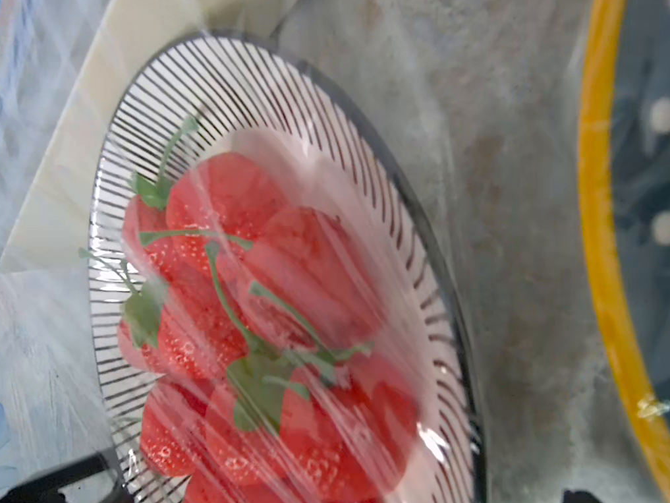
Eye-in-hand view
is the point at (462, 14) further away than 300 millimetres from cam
no
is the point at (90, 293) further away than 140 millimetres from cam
yes
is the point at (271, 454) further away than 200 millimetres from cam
no
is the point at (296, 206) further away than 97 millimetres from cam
yes
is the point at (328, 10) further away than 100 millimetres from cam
yes
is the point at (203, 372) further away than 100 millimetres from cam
yes
